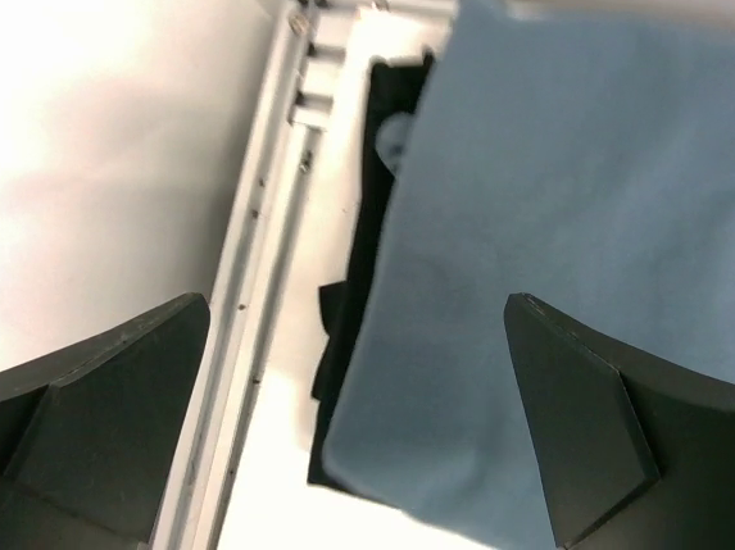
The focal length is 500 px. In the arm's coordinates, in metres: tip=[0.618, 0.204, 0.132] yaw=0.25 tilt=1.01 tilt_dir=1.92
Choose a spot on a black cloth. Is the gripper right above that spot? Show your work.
Black cloth: pixel (394, 87)
Going straight down, the gripper lands at: (387, 305)
Error right in the image ≈ 0.000 m
Error up in the image ≈ 0.113 m
Image right, in the arm's axes = (cos(yaw), sin(yaw)) = (cos(0.25), sin(0.25)) = (0.969, 0.247)
Image up, in the arm's axes = (-sin(yaw), cos(yaw)) = (-0.247, 0.969)
Move = error right × image right + error up × image up = 0.000 × (0.969, 0.247) + 0.113 × (-0.247, 0.969) = (-0.028, 0.109) m
Target = tip + move = (0.618, 0.204) + (-0.028, 0.109) = (0.590, 0.313) m
Distance to move = √((-0.028)² + 0.109²) = 0.113 m
Lined up (within 0.02 m)? 0.113 ≥ 0.02, so no
